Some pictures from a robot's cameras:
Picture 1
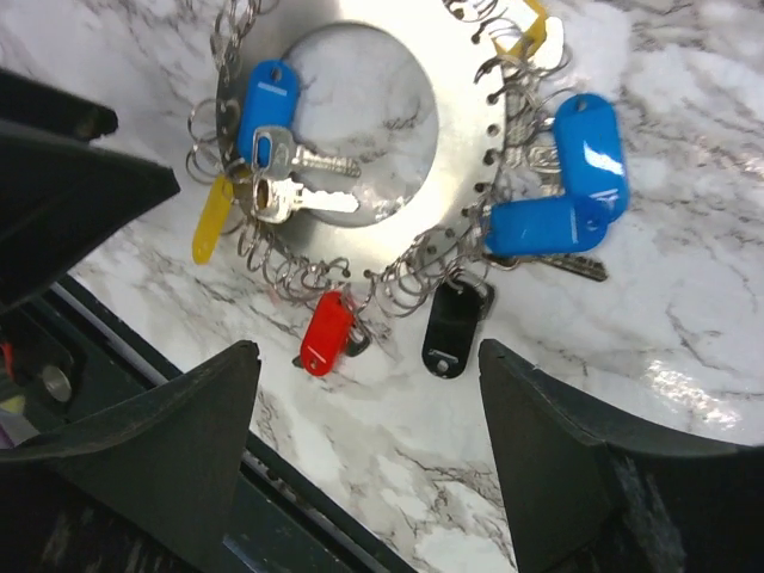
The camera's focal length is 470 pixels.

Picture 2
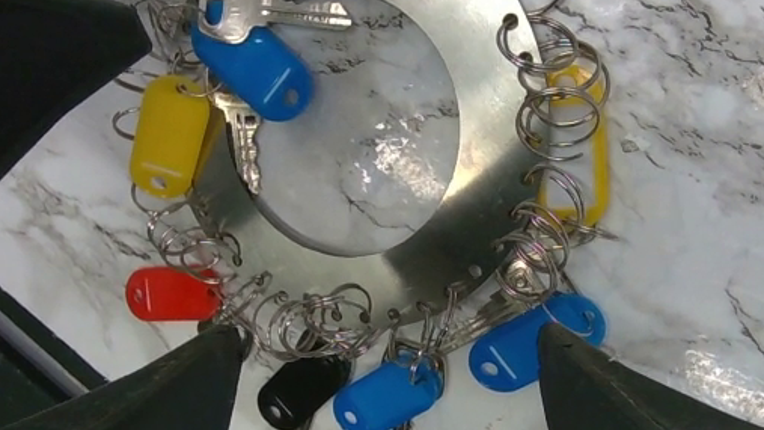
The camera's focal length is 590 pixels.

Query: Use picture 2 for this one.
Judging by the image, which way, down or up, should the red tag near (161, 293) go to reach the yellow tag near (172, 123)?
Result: up
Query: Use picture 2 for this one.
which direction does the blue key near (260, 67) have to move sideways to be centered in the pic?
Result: right
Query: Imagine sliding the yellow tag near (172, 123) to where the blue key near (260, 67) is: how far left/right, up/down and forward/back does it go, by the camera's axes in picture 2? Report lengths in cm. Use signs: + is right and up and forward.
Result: [+3.4, +1.5, -1.2]
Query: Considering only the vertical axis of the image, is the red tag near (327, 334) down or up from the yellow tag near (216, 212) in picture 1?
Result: down
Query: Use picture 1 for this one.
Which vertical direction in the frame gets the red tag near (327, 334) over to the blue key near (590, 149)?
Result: up
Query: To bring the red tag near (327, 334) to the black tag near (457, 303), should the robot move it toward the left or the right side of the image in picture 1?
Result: right
